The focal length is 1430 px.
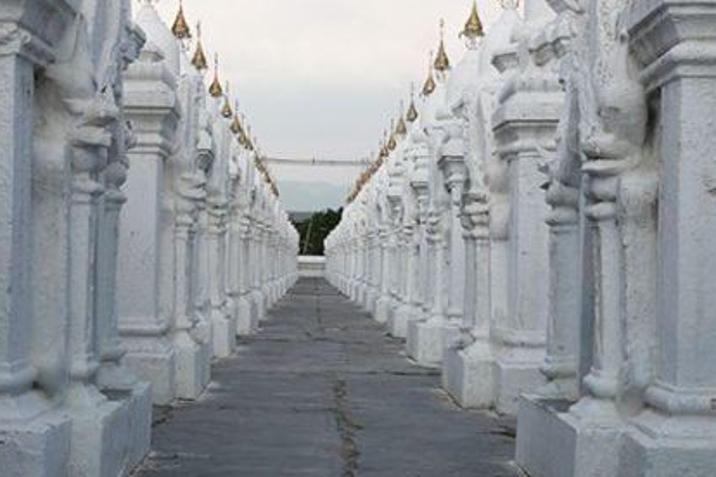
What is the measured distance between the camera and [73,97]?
6.33 m

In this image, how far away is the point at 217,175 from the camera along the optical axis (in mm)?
15099

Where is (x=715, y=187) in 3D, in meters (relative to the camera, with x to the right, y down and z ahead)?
(1.42, -0.20, 5.70)

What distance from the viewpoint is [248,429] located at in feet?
29.6

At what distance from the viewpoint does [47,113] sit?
6.35 metres

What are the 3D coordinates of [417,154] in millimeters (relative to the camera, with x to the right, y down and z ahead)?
(816, -1149, 19598)

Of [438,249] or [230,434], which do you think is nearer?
[230,434]

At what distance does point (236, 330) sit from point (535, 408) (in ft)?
36.1

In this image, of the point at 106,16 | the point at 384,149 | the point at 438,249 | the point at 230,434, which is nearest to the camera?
the point at 106,16

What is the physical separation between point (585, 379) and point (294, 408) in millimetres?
4159

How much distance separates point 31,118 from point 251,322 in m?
14.2

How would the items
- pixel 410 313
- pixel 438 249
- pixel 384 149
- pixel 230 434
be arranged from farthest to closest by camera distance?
1. pixel 384 149
2. pixel 410 313
3. pixel 438 249
4. pixel 230 434

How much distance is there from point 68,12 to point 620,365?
2.87 m

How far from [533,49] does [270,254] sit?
72.4 ft

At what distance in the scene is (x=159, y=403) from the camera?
33.3ft

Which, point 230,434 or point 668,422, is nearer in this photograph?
point 668,422

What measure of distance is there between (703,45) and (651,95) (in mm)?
568

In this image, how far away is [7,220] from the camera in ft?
18.6

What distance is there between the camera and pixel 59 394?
621 centimetres

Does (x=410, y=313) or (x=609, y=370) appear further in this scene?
(x=410, y=313)

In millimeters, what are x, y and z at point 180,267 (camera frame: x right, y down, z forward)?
(-1411, 227, 11321)

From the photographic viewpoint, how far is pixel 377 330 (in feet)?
70.2

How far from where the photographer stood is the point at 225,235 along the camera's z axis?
16761 millimetres
